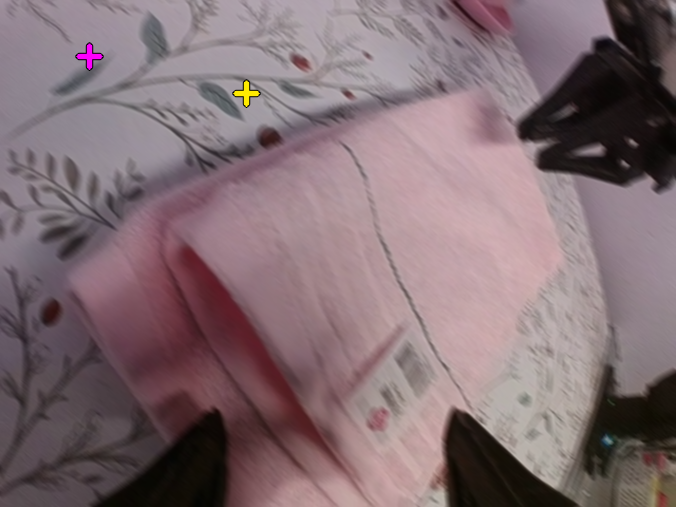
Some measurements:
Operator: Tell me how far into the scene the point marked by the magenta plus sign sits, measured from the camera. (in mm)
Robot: Approximately 98 millimetres.
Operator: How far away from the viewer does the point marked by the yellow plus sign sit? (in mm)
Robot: It's roughly 139 millimetres from the lens.
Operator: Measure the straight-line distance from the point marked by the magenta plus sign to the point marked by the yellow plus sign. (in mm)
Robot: approx 67 millimetres
